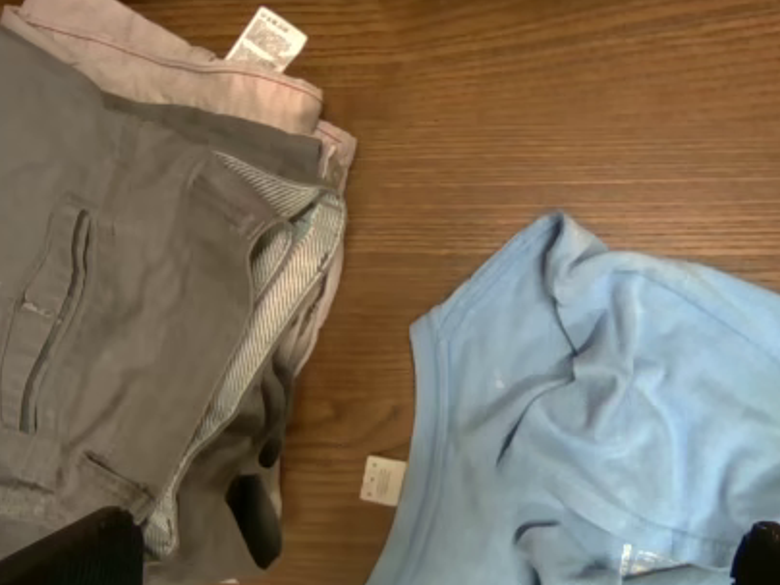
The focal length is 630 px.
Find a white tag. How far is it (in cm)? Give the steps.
Position in the image: (271, 43)
Edges: (243, 30), (288, 61)
Size in pixels = √((288 − 243)² + (61 − 30)²) = 55 px
Physical size ≈ 3.6 cm
Distance from the camera = focal length × physical size / size in pixels = 630 × 3.6 / 55 = 41.2 cm
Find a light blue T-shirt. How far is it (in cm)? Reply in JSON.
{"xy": [657, 410], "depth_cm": 35.3}
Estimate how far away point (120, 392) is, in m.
0.307
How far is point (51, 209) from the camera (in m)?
0.309
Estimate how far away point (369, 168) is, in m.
0.384
